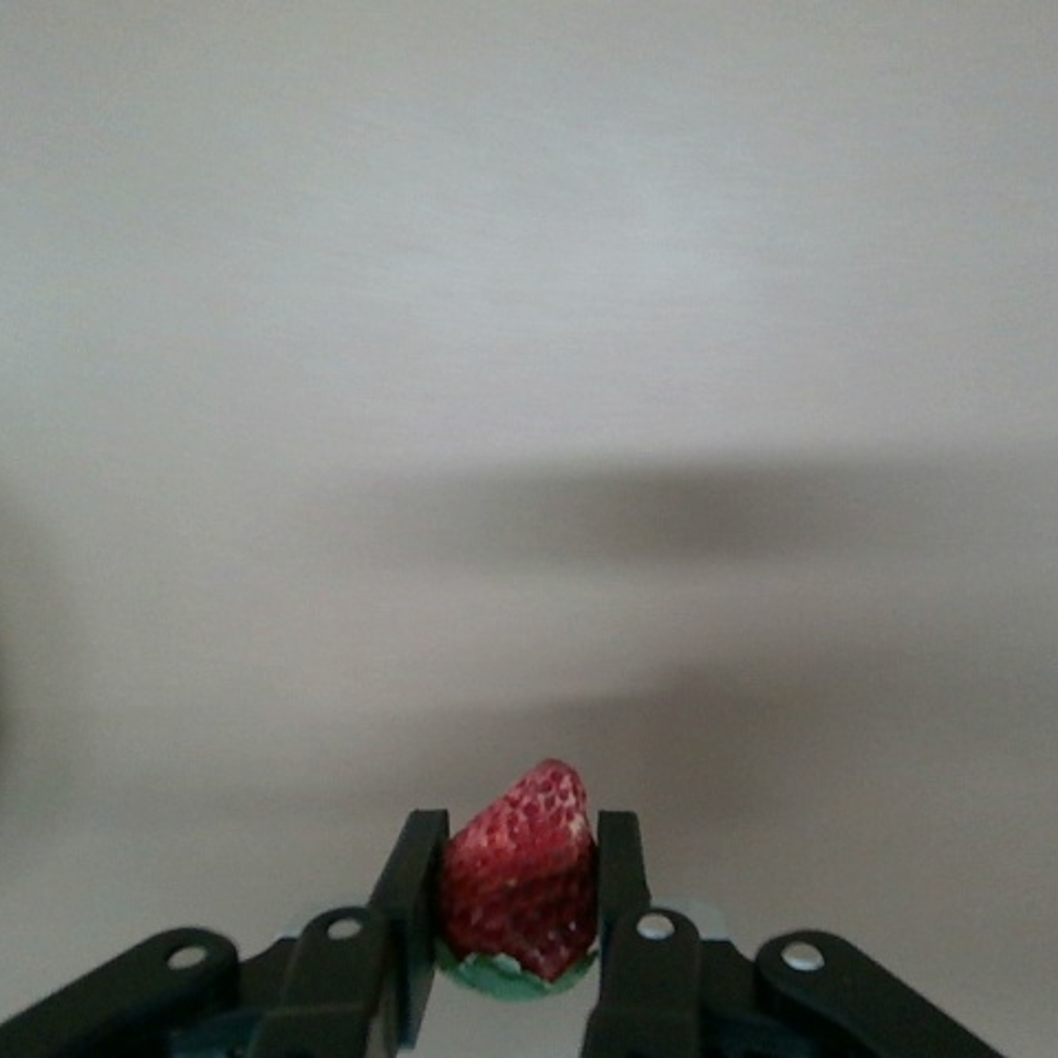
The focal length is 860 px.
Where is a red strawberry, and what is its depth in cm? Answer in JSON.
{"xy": [519, 869], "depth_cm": 13.6}
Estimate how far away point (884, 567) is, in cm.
24.7
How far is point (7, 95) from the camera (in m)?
0.243
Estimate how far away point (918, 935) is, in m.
0.268
